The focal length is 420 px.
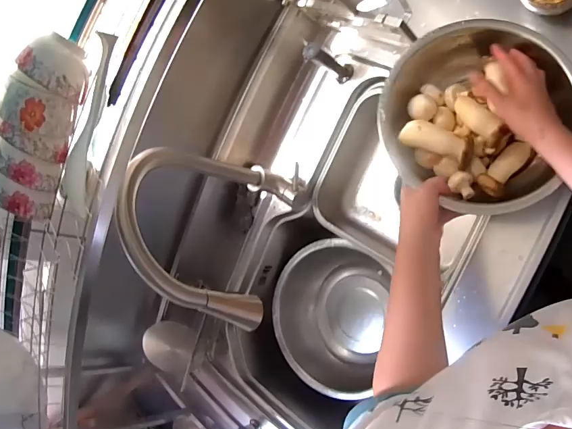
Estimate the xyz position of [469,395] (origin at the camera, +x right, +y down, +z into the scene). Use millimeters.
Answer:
(135, 149, 285)

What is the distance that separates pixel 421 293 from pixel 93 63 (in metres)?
0.486

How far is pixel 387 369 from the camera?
1.504ft

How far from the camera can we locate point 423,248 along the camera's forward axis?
464mm

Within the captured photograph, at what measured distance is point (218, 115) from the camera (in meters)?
0.774

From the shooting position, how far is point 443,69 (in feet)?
1.833

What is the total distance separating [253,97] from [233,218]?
0.255 meters

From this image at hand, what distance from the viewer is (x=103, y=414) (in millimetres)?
795

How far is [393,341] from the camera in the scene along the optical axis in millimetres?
461

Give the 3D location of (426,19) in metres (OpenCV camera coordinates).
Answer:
(0.243, -0.353, 0.658)

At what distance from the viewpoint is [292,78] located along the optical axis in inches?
33.37

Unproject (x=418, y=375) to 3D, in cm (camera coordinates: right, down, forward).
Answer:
(14.0, 18.8, 43.4)

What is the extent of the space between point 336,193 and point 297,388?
472mm

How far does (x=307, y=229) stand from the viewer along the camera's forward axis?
3.217 feet

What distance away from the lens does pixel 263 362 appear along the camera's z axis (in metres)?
0.961
